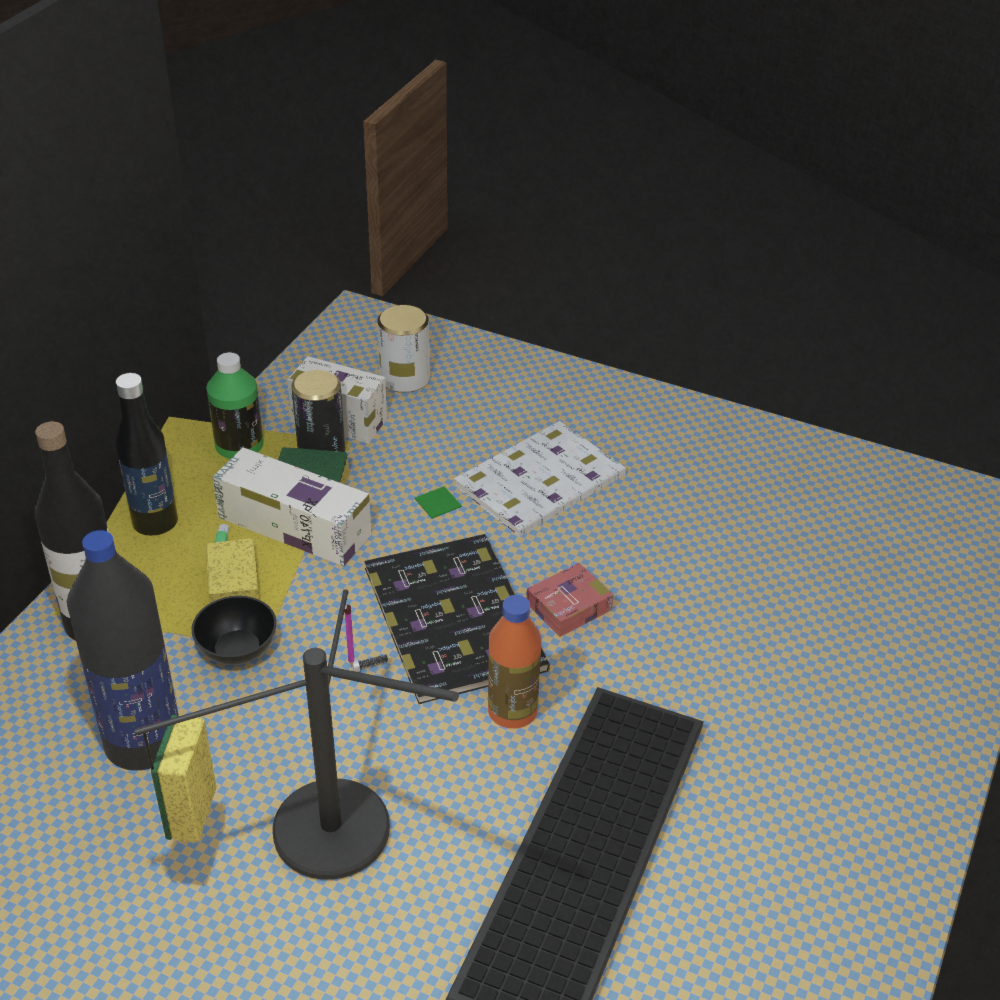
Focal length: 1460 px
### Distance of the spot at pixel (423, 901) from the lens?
Approx. 1.51 metres.

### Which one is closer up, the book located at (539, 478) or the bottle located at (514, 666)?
The bottle.

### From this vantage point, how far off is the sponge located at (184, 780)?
Approx. 1.39 metres.

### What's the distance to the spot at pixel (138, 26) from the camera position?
Approx. 2.16 metres.

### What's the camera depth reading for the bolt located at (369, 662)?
Approx. 1.75 metres.

